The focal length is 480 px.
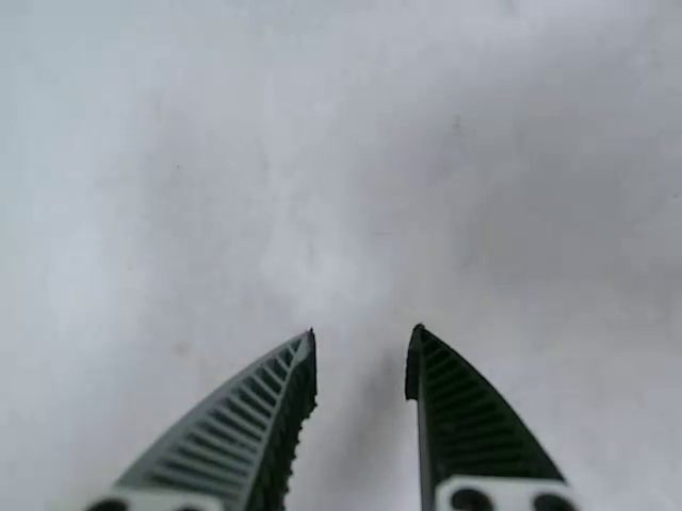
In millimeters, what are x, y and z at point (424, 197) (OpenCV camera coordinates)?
(25, -17, 146)

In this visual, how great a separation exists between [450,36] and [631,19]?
2.04 inches

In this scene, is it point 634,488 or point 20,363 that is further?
point 20,363

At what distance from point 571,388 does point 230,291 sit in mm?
103

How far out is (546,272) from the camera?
0.132m

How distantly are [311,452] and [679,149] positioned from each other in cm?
13.2

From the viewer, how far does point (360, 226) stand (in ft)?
0.490

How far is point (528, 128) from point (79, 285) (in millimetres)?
159

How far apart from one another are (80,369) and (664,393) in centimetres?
17.6

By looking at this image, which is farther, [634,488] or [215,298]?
[215,298]

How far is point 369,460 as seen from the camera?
0.444 feet

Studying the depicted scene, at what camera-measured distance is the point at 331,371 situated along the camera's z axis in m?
0.143

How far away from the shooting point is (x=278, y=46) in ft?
0.558

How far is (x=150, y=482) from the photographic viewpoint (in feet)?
0.257

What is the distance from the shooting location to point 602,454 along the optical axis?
120mm

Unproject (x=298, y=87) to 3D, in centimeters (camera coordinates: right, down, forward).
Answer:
(-1.4, -5.7, 16.5)

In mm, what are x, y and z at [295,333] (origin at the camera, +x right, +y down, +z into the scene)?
(-14, 24, 148)

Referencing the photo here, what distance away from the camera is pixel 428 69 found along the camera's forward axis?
153mm

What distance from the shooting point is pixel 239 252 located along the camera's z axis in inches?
6.26

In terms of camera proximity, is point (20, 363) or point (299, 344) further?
point (20, 363)
